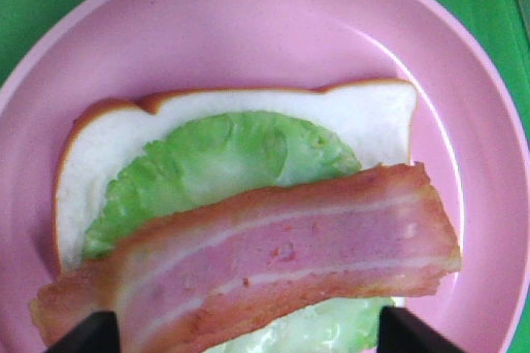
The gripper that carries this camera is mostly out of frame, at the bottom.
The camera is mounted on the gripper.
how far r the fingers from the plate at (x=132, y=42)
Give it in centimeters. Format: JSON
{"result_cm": 11}

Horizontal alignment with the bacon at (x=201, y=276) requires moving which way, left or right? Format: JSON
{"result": "left"}

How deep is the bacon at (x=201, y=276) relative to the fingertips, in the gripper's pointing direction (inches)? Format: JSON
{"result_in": 2}

